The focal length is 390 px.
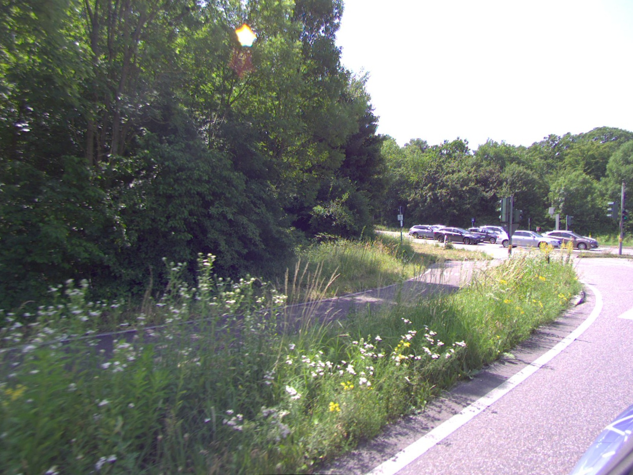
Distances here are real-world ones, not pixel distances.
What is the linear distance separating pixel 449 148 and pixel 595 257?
177ft

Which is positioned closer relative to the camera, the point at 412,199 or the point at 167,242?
the point at 167,242

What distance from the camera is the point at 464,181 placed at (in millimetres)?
61302

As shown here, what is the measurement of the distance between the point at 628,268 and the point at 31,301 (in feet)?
72.6

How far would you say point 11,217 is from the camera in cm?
657

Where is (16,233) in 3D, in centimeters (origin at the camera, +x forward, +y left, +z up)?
(715, 561, 8)

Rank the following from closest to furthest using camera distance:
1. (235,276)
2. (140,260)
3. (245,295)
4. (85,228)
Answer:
(85,228) < (140,260) < (245,295) < (235,276)

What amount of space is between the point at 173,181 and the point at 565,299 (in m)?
8.29

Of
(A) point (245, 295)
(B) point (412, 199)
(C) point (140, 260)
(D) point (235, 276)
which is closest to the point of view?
(C) point (140, 260)

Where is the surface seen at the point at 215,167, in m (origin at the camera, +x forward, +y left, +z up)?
(8.75, 2.29, 1.52)

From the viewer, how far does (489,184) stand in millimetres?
61787

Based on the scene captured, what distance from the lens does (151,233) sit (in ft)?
27.1

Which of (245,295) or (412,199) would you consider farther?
(412,199)

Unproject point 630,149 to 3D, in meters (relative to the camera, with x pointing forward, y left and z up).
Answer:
(57.43, -44.78, 12.16)

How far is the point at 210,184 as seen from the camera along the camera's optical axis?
865 centimetres

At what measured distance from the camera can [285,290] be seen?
9.82 meters

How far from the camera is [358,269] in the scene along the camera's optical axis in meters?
13.3

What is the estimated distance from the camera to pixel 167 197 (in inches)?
331

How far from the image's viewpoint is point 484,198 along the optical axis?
62265 mm

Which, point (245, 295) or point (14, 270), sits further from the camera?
point (245, 295)

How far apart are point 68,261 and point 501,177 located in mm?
63830

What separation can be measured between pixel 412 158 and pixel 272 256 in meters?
61.1

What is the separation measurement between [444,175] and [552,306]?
202 ft
